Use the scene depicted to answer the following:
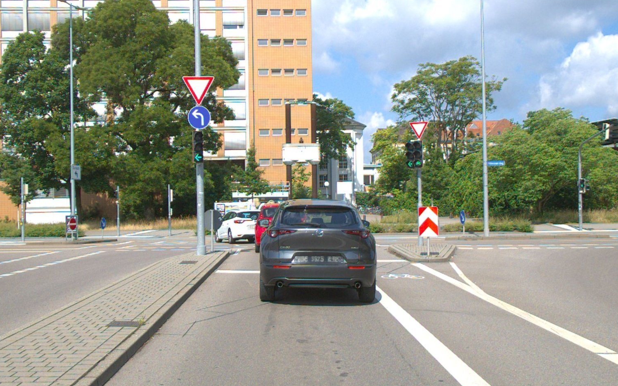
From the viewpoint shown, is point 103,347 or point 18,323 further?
point 18,323

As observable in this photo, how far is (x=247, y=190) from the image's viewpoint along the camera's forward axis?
45.1 metres

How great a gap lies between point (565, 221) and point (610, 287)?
39041 mm

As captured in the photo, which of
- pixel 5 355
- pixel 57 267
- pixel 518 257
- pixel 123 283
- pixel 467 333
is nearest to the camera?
pixel 5 355

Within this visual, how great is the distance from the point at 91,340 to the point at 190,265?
773 centimetres

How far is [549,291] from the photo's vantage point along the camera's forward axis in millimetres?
11562

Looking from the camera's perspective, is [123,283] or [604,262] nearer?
[123,283]

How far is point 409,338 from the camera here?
7.49 metres

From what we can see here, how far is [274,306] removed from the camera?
9.34m

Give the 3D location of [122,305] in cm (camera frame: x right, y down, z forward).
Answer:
(-252, 145, 889)

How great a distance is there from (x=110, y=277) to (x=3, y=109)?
1831 inches

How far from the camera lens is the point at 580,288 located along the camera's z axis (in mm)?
12018

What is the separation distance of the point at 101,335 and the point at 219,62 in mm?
54214

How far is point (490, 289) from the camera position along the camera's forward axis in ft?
38.6

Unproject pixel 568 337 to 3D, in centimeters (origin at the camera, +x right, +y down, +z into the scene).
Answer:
(297, 158, 760)

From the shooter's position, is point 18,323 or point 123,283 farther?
point 123,283

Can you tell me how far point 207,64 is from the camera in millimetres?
59676

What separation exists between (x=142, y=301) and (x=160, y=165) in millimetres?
46810

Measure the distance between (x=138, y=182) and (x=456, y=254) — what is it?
3980cm

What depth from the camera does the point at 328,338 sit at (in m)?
7.46

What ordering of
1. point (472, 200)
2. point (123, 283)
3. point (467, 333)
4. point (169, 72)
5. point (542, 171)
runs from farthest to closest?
point (472, 200) > point (169, 72) > point (542, 171) > point (123, 283) > point (467, 333)

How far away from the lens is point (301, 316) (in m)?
8.93

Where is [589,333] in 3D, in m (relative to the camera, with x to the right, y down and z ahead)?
(3.35, 1.60, 7.92)
